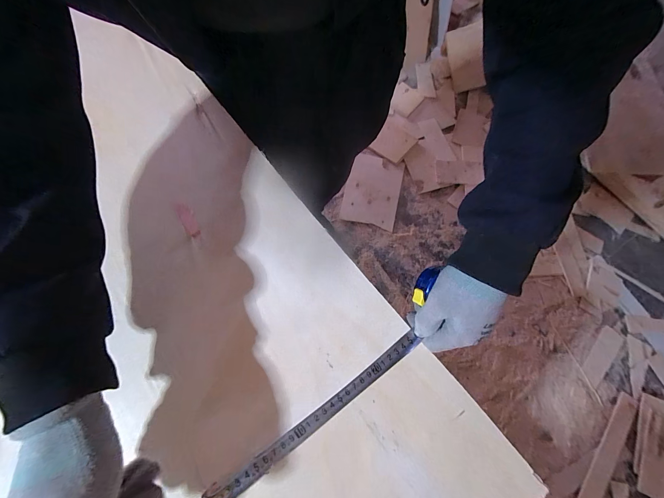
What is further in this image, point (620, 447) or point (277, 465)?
point (620, 447)

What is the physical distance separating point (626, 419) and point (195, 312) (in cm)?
159.6

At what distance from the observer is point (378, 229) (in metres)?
1.340

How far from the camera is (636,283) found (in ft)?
4.596

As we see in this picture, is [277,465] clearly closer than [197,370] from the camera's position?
Yes

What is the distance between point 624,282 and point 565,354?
21.87 inches

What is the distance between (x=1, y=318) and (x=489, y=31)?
50.1 centimetres

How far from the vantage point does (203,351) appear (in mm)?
336

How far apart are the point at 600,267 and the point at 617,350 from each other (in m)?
0.356

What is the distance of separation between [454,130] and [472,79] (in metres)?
0.357

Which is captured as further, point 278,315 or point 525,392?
point 525,392

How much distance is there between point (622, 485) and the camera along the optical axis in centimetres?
104.4

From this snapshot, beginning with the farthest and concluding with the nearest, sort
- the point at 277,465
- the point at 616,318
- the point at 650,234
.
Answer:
the point at 650,234 > the point at 616,318 > the point at 277,465

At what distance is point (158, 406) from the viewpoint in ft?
1.007

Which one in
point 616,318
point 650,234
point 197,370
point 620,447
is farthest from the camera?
point 650,234

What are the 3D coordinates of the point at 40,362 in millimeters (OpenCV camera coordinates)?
(-203, 79, 208)

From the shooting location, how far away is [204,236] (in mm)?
377

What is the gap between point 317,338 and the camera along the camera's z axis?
13.40 inches

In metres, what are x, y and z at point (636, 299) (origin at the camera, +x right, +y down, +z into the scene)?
(1.365, 0.225, 1.336)

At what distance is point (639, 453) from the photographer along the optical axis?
3.539 ft

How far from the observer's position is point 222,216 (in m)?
0.385

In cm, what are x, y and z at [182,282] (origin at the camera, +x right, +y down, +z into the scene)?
(-17.9, 3.9, 35.5)

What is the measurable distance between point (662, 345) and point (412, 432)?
5.621 ft
